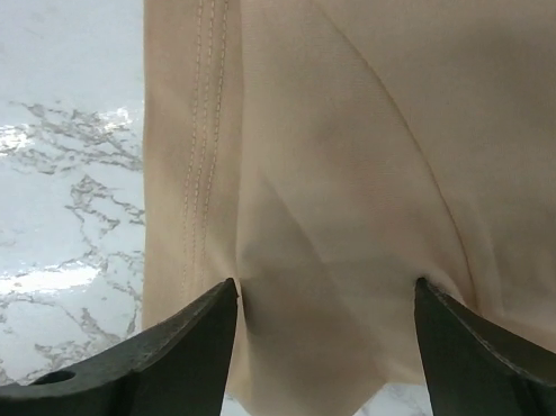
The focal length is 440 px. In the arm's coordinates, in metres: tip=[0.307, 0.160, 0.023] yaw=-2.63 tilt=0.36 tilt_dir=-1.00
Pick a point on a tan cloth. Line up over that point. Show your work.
Tan cloth: at (366, 128)
Going straight down, the gripper lands at: (324, 284)
Offset right in the picture ≈ 0.012 m
Offset up in the picture ≈ 0.055 m
Picture right, in the arm's axes = (cos(yaw), sin(yaw)) = (cos(-2.63), sin(-2.63)) = (-0.872, -0.490)
Picture up, in the arm's axes = (-sin(yaw), cos(yaw)) = (0.490, -0.872)
Move = offset right * picture right + offset up * picture up = 0.012 * (-0.872, -0.490) + 0.055 * (0.490, -0.872) = (0.016, -0.054) m
New position = tip + move = (0.307, 0.160) + (0.016, -0.054) = (0.323, 0.106) m
Length of the move = sqrt(0.016^2 + (-0.054)^2) = 0.056 m
Lined up before moving (within 0.02 m)? 0.056 >= 0.02, so no
